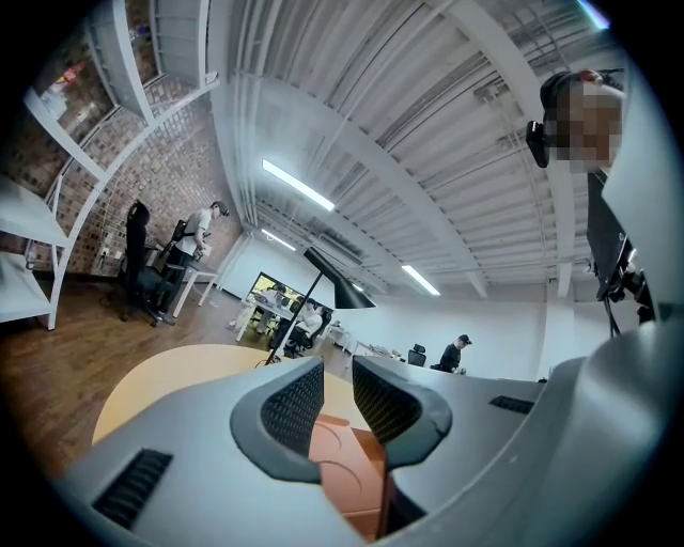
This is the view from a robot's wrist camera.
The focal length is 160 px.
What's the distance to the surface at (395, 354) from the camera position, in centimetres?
325.3
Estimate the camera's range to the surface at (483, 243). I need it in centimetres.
212.4
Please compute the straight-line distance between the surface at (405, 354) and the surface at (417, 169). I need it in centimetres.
428.1
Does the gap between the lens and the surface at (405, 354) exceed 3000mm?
Yes.
